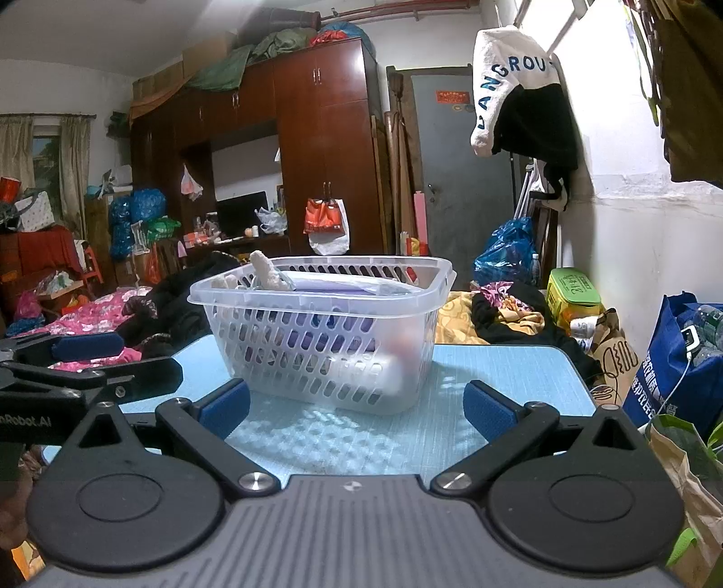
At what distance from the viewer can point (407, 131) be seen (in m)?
2.61

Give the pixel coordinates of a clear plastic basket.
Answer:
(325, 343)

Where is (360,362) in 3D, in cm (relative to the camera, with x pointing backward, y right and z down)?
(-30.8, 0.2, 5.4)

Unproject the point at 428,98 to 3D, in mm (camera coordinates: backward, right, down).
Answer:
(-2357, 577, -1673)

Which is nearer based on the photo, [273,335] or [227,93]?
[273,335]

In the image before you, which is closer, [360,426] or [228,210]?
[360,426]

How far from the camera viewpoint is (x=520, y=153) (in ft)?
3.74

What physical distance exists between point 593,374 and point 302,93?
265.0 cm

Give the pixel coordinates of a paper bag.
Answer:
(687,475)

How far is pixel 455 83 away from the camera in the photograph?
7.439 ft

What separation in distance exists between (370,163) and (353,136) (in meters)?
0.26

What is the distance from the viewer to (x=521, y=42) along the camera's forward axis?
0.99m

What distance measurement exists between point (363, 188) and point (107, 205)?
262.8cm

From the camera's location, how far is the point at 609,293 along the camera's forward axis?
0.93 meters

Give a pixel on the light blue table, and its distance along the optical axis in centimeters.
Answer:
[496,375], 37.5 centimeters

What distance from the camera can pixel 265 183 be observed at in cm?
309.5

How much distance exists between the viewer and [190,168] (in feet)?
9.52

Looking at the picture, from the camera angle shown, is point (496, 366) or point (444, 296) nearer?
point (444, 296)

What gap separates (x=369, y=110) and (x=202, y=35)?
220.2 cm

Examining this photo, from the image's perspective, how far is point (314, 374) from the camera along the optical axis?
33.4cm
